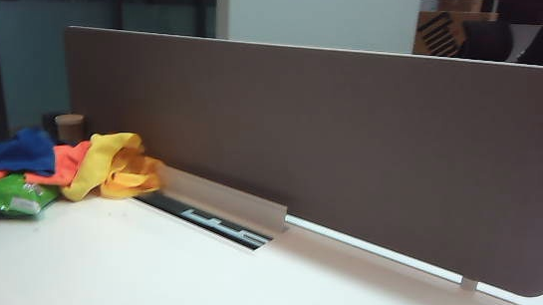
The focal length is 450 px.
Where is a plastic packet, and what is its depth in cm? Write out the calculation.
Pixel: (12, 197)
Edge pixels: (6, 215), (19, 174)
Span in pixels = √((19 − 6)² + (215 − 174)²) = 43 px
True span ≈ 9.1 cm
Depth = focal length × true span / span in pixels = 450 × 9.1 / 43 = 95.2 cm
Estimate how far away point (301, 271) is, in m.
0.752
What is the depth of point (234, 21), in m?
2.121
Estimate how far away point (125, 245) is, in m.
0.816
